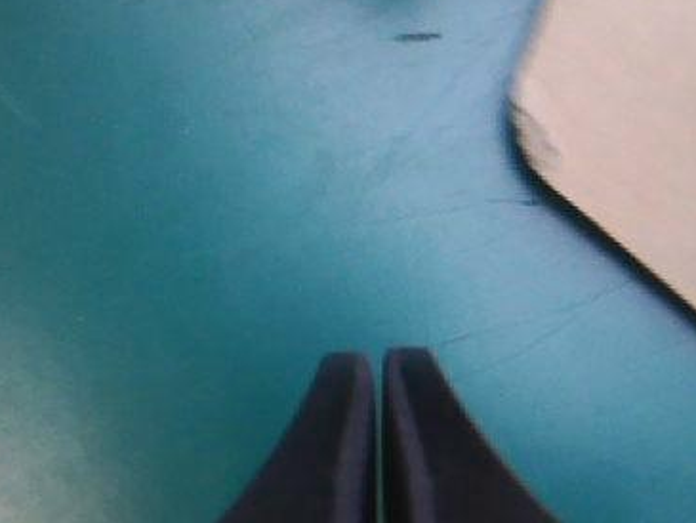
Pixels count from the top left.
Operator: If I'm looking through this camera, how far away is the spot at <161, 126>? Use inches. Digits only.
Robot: 7.5
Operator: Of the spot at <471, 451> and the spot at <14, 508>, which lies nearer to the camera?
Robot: spot at <471, 451>
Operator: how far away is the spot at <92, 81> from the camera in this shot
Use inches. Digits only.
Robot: 7.5
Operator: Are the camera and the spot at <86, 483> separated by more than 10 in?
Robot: no
